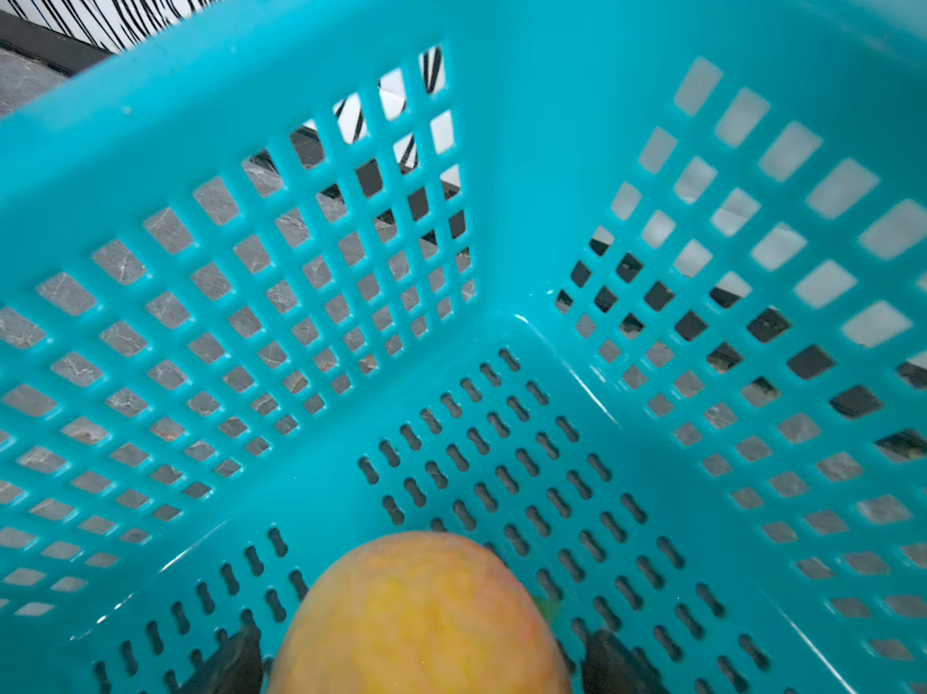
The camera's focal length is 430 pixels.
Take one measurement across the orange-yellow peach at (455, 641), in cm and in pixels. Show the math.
Actual size ≈ 5.4 cm
Opposite edges: (283, 641), (556, 641)
Apparent size = 556 − 283 = 273 px
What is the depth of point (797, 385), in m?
0.098
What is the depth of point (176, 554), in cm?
14.2
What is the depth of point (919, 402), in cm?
8.1
